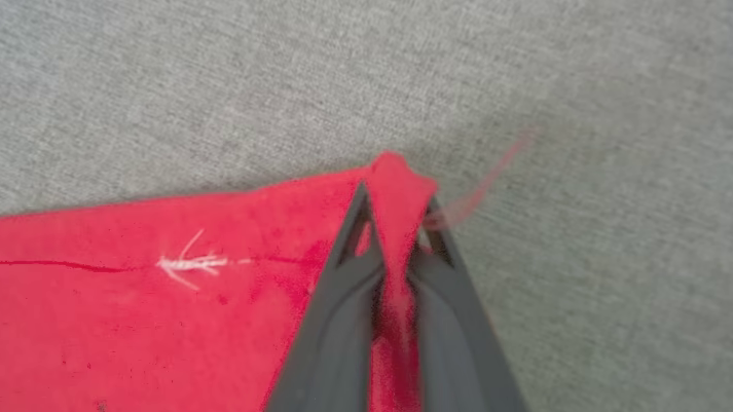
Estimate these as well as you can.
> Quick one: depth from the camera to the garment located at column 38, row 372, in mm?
149
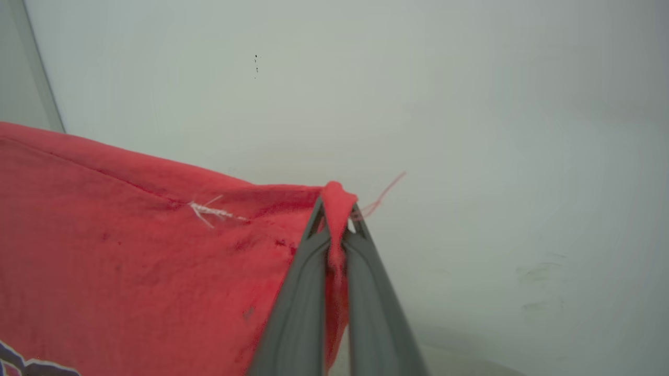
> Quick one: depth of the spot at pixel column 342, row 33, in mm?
483
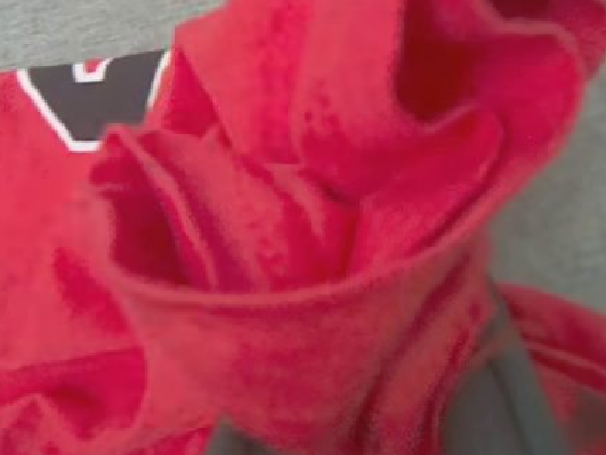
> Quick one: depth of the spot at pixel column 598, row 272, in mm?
150
